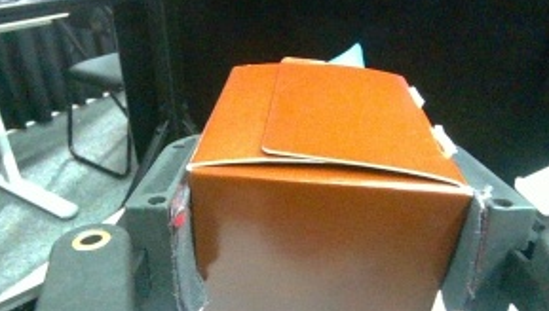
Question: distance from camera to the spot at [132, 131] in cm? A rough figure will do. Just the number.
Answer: 156

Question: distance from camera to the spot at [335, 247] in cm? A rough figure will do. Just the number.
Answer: 8

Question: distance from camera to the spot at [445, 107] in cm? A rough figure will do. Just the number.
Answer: 119

